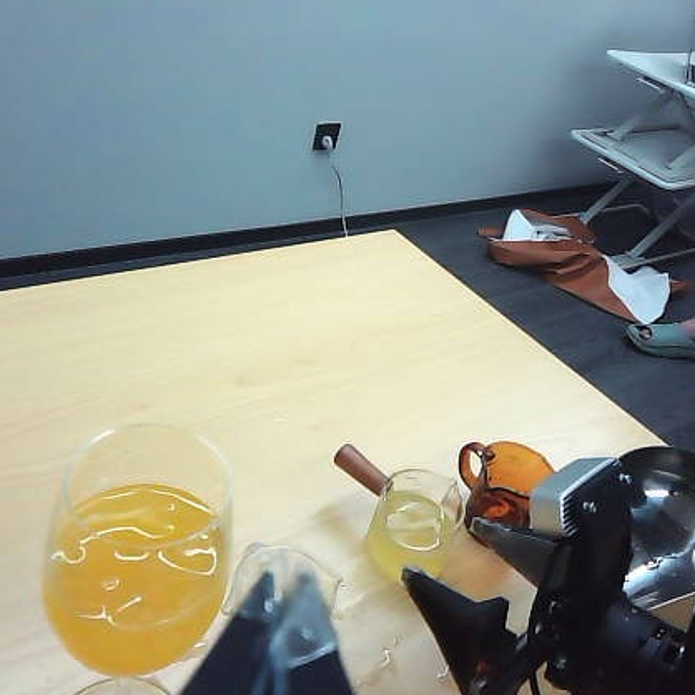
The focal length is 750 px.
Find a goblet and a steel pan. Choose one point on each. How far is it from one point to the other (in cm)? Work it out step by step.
Goblet: at (137, 566), depth: about 29.0 cm
Steel pan: at (682, 509), depth: about 61.5 cm
Offset across the image: about 35.5 cm
Depth offset = 61.5 - 29.0 = 32.5 cm
Distance = sqrt(offset across the image^2 + depth offset^2) = sqrt(35.5^2 + 32.5^2) = 48.1 cm
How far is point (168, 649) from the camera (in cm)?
30.7
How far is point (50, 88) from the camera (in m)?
1.82
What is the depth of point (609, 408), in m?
0.77
